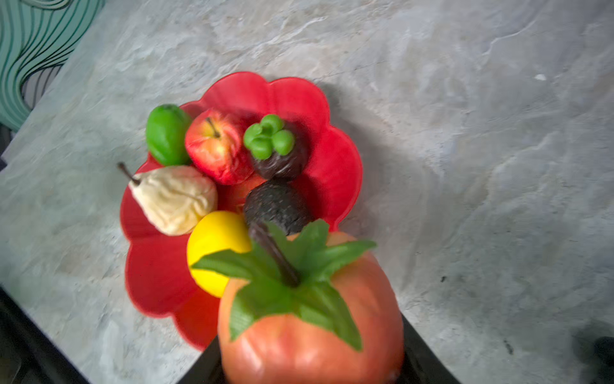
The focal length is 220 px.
The camera's distance to the spot at pixel column 140, row 222 is greater than its distance to the orange-red leaf-topped fruit @ column 312, row 316 by 7.2 inches.
The Euclidean distance from the fruit bowl @ column 299, row 96 to the orange-red leaf-topped fruit @ column 312, row 316 measures 8.4 inches.
The distance from the camera to the spot at pixel column 88, row 27 comes out to 20.0 inches.
Comparing how far the spot at pixel column 525, row 330 and the spot at pixel column 114, row 289 are from the camera, the nearer is the spot at pixel column 525, row 330.
The estimated distance from the spot at pixel column 114, row 289 to the spot at pixel column 88, row 27 is 23.7 inches.
The 3D distance between the spot at pixel column 118, row 146 and the spot at pixel column 489, row 184 comes to 19.6 inches.
